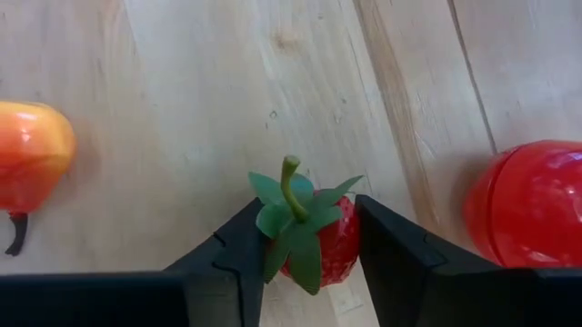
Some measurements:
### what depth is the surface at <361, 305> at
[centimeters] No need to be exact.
11 centimeters

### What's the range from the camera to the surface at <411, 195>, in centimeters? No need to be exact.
12 centimeters

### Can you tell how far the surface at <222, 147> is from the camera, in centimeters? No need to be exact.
11 centimeters

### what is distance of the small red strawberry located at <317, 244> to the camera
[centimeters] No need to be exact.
8 centimeters

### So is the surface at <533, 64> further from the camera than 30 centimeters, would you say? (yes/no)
no

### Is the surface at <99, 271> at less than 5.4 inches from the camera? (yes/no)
yes

